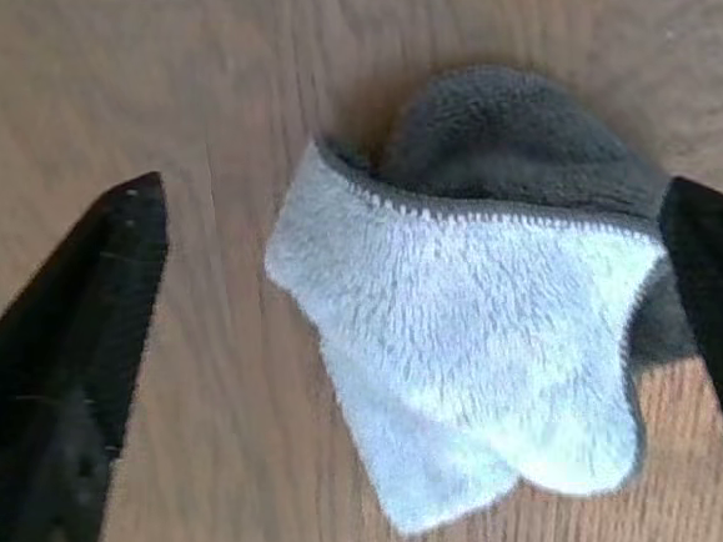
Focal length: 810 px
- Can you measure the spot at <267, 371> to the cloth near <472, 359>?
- ~0.119 meters
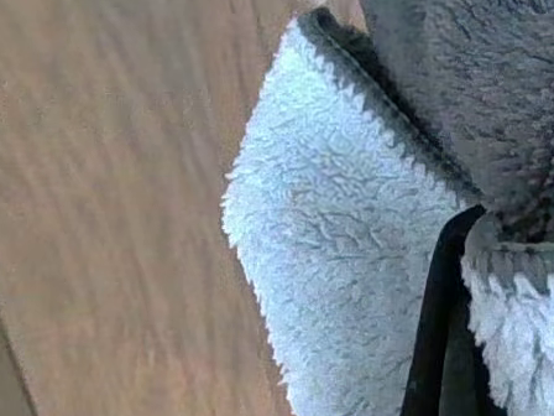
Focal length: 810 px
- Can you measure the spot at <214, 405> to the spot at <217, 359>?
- ~0.024 meters
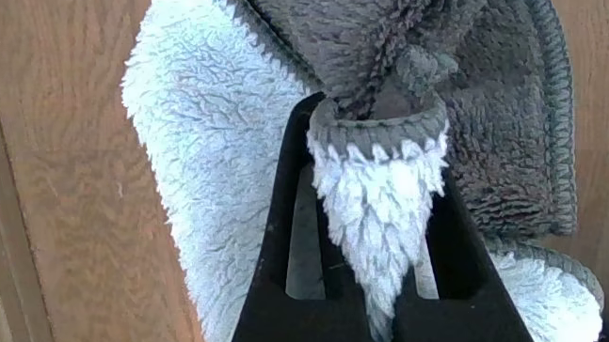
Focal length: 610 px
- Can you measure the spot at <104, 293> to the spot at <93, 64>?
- ~0.218 meters
